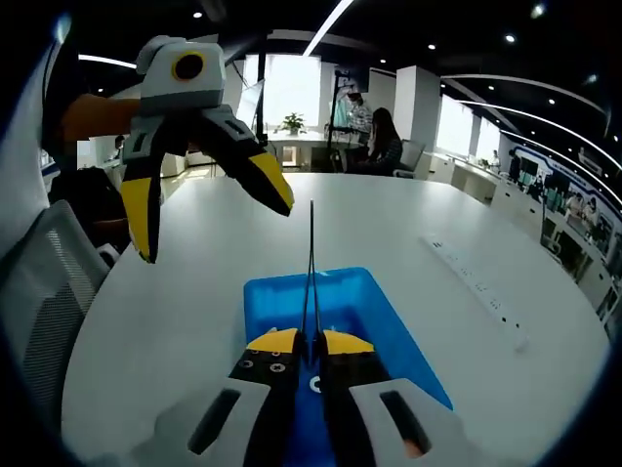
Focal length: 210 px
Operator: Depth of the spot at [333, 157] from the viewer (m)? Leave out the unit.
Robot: 2.181
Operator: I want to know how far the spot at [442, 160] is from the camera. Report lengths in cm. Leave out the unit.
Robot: 252.6
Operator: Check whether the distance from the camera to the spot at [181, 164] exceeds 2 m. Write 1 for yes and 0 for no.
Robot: 1
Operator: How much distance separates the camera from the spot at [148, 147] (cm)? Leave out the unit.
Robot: 9.9
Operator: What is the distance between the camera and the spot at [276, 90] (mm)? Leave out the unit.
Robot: 3251
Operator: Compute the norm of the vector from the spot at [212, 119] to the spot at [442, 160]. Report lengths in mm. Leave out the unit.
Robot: 3322
